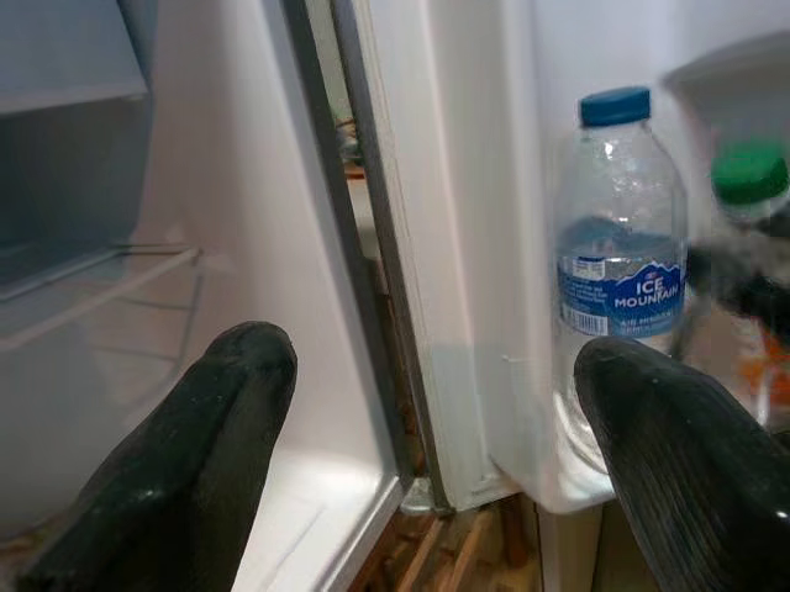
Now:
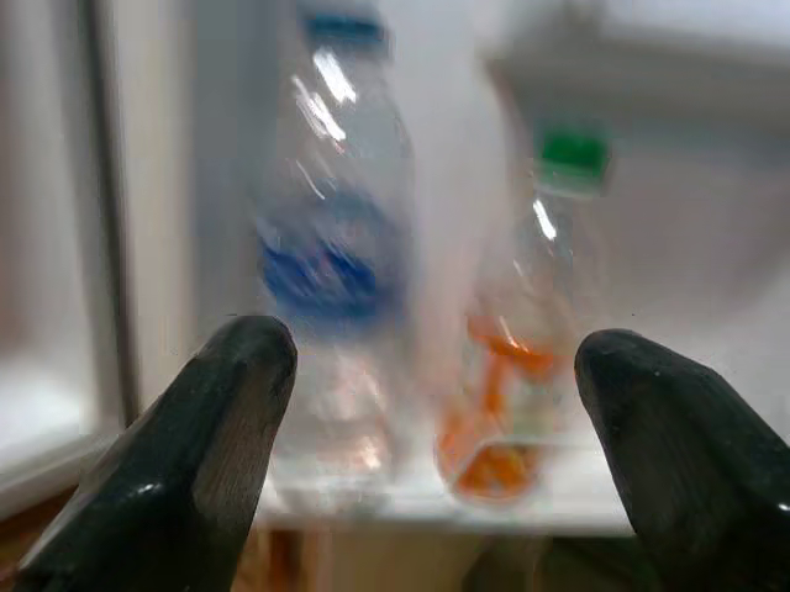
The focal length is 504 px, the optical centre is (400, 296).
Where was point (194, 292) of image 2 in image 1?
[495, 322]
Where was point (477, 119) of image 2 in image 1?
[663, 125]
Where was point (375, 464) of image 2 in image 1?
hidden
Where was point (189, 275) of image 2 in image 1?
[489, 311]
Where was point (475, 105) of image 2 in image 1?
[661, 115]
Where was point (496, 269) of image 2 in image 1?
[698, 233]
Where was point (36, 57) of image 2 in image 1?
[288, 179]
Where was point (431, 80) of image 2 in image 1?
hidden
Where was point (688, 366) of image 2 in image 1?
on the gripper
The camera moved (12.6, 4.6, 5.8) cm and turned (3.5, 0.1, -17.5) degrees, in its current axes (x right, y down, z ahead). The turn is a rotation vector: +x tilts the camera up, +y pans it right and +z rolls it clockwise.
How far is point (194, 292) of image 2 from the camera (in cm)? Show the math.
Same point in image 1: (495, 322)
Lens distortion: small
With the camera's turn undone = (495, 322) rotated by (-3.5, -0.1, 17.5) degrees = (478, 380)
Shift in x = 478 - 194 = 284 px
Pixels from centre = 478 - 400 = 78 px
Depth = (focal length * move right - pixels from centre * move ahead) / shift = (504 * 12.6 - 78 * 5.8) / 284 = (6350.4 - 452.4) / 284 = 5898 / 284 = 20.8 cm
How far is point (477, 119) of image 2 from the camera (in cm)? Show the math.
Same point in image 1: (663, 125)
Lens distortion: small
With the camera's turn undone = (663, 125) rotated by (-3.5, -0.1, 17.5) degrees = (692, 243)
Shift in x = 692 - 477 = 215 px
Pixels from centre = 692 - 400 = 292 px
Depth = (focal length * move right - pixels from centre * move ahead) / shift = (504 * 12.6 - 292 * 5.8) / 215 = (6350.4 - 1693.6) / 215 = 4656.8 / 215 = 21.7 cm
